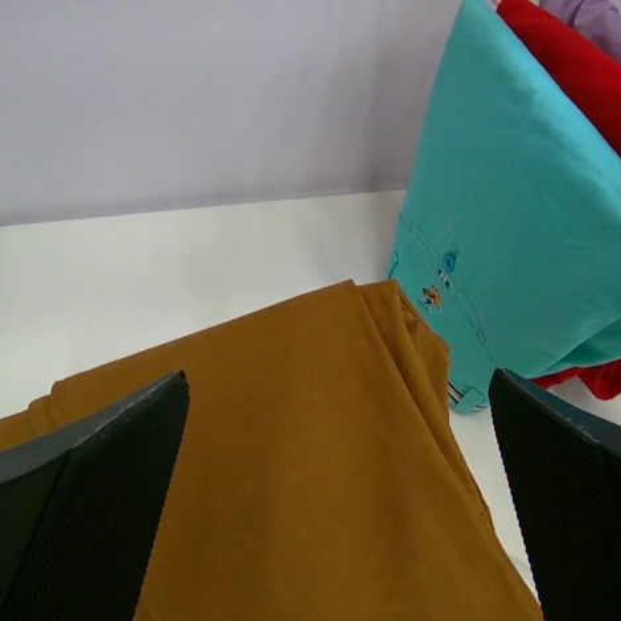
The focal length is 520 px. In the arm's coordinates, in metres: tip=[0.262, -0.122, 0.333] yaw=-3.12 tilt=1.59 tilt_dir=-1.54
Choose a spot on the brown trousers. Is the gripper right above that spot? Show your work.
Brown trousers: pixel (274, 451)
Where the gripper would land: (327, 552)
Gap right in the image ≈ -0.031 m
Gap up in the image ≈ 0.048 m
Image right, in the arm's axes = (cos(yaw), sin(yaw)) = (cos(-3.12), sin(-3.12)) = (-1.000, -0.022)
Image up, in the arm's axes = (-sin(yaw), cos(yaw)) = (0.022, -1.000)
Move = gap right × image right + gap up × image up = -0.031 × (-1.000, -0.022) + 0.048 × (0.022, -1.000) = (0.032, -0.047) m
Target = tip + move = (0.262, -0.122) + (0.032, -0.047) = (0.294, -0.169) m
Distance to move = √(0.032² + (-0.047)²) = 0.057 m
Lined up (within 0.02 m)? 0.057 ≥ 0.02, so no
